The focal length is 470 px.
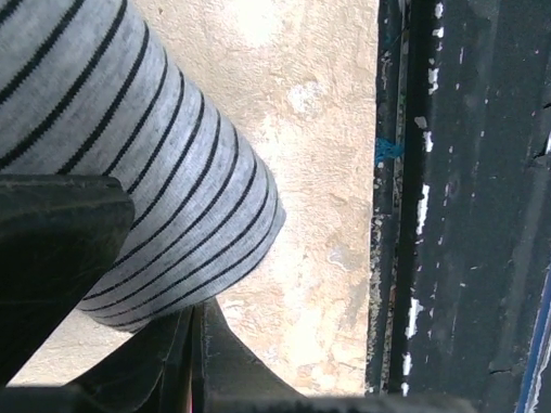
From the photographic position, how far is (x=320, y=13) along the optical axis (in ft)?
0.440

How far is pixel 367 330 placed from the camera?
18.5 centimetres

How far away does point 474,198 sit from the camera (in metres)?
0.172

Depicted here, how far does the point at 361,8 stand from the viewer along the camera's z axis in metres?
0.138

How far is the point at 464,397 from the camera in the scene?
0.213 meters

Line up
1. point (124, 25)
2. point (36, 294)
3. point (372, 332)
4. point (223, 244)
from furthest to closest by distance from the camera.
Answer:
1. point (372, 332)
2. point (223, 244)
3. point (124, 25)
4. point (36, 294)

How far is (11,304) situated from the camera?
0.057 meters

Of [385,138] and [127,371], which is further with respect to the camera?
[385,138]

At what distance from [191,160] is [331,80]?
0.059m

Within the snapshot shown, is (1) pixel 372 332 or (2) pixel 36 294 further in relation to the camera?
(1) pixel 372 332

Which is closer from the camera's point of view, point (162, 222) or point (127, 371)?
point (127, 371)

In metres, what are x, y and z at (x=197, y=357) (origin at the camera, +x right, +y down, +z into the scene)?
(-0.015, 0.029, 0.087)

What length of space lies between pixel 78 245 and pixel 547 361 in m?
0.216

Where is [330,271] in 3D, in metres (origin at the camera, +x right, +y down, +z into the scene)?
(0.019, 0.023, 0.169)

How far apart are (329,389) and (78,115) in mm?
151

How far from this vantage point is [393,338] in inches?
7.49

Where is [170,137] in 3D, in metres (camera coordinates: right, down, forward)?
(-0.023, -0.015, 0.100)

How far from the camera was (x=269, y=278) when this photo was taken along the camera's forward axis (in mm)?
161

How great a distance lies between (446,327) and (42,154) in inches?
6.52

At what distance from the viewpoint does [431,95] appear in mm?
153

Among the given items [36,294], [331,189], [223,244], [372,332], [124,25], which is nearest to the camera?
[36,294]

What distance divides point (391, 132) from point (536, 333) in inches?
4.59
